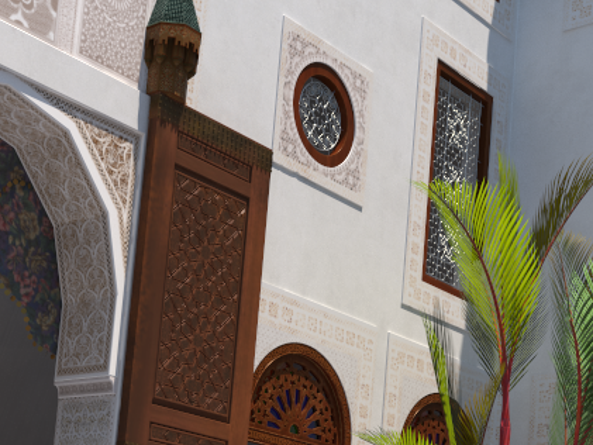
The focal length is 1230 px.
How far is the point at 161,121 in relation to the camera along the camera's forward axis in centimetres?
406

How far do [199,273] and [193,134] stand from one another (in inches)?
17.9

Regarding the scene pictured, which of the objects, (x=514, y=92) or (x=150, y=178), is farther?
(x=514, y=92)

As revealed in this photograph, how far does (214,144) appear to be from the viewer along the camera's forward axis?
13.9 feet

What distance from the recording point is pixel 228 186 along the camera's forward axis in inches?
168

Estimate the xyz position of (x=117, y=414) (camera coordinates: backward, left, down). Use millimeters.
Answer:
(-3776, 550, 586)

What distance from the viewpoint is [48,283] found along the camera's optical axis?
4.03 m

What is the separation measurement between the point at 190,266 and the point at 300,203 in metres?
0.75

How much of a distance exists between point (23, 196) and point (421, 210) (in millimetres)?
1923

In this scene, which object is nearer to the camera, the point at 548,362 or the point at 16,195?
the point at 16,195

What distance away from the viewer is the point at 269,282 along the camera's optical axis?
14.7 ft

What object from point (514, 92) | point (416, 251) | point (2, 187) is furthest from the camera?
point (514, 92)

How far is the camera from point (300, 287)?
4.63m

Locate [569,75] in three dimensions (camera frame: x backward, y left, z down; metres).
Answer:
(-5.91, -1.20, -0.62)

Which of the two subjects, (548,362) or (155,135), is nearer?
(155,135)

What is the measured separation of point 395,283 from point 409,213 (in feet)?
1.03

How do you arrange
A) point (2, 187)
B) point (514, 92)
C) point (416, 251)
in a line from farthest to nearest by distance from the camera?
point (514, 92), point (416, 251), point (2, 187)

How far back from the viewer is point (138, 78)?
4099 millimetres

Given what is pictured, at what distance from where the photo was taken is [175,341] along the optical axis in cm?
397

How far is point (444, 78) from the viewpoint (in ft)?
18.6

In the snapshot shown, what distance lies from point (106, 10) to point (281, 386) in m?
1.44

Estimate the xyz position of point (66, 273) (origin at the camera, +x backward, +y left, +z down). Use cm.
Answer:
(-402, 74, 16)

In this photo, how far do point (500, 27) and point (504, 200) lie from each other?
6.27 ft
